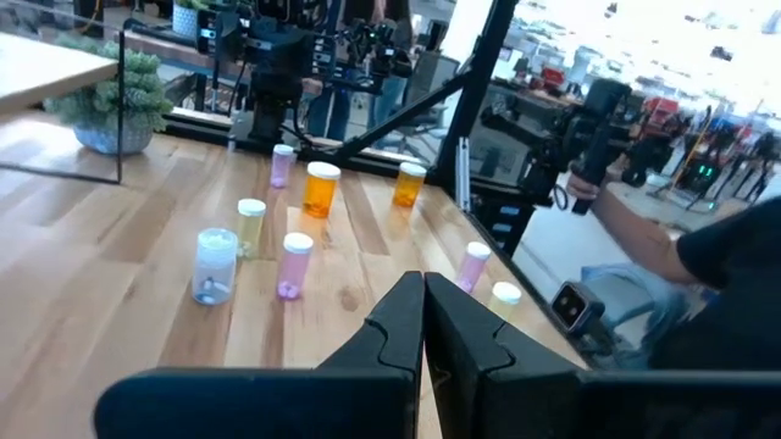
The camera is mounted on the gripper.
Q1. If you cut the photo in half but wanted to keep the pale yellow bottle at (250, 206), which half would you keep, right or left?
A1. left

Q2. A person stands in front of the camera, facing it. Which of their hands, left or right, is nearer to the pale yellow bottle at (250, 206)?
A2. right

